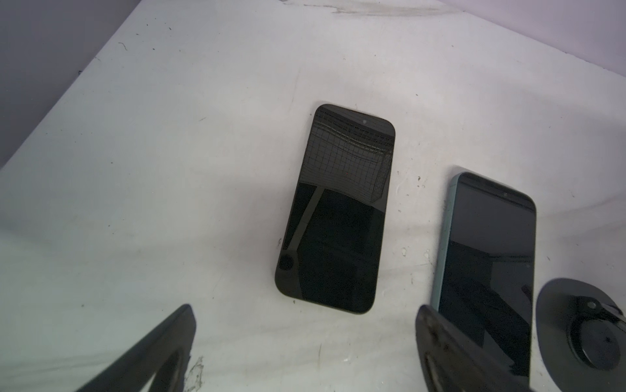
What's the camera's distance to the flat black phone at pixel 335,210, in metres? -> 0.171 metres.
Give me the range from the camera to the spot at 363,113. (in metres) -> 0.206 metres.
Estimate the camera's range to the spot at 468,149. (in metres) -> 0.207 metres.
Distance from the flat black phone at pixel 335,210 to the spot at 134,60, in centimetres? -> 21.3 centimetres.
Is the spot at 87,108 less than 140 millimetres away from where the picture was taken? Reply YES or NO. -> NO.
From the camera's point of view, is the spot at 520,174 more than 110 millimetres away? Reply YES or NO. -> YES.
